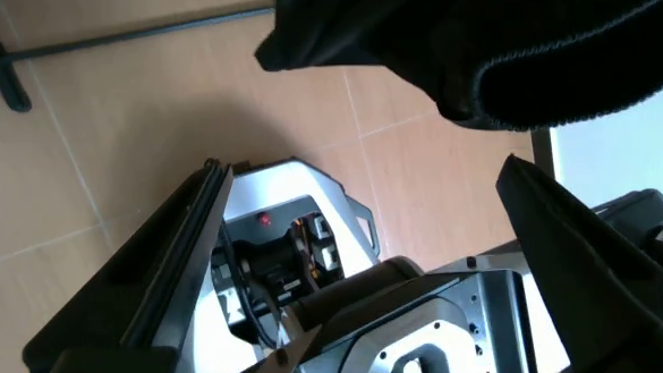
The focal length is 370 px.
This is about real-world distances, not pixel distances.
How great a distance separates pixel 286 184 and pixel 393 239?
1.947 feet

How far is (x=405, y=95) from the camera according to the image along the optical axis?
137.1cm

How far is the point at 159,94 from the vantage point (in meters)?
1.064

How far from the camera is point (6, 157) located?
94.1cm

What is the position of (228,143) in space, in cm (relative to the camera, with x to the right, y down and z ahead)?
(-31.3, -13.2, 114.3)

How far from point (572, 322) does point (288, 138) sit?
1.120 m

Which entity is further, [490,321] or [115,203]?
[115,203]

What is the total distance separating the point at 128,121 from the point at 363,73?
75.4 centimetres

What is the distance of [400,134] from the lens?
4.527ft

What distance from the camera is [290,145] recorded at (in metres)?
1.226

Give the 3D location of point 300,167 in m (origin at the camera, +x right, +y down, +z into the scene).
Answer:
(-0.078, -0.050, 0.976)

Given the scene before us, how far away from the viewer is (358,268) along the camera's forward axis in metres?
1.067

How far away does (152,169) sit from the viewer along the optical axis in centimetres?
106.6

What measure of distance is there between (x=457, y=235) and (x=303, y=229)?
725 millimetres

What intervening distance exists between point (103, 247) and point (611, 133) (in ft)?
5.784

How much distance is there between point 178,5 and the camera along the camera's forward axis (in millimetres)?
1066

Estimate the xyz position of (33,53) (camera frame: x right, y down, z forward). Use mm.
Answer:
(-751, -334, 948)

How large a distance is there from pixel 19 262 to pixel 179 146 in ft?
1.609

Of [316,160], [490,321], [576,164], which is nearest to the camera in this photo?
[490,321]

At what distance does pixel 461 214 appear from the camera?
1511 mm

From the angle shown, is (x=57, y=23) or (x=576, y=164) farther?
(x=576, y=164)

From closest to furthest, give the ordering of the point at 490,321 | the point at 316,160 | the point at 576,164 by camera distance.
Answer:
the point at 490,321 < the point at 316,160 < the point at 576,164

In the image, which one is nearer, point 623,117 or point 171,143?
point 171,143
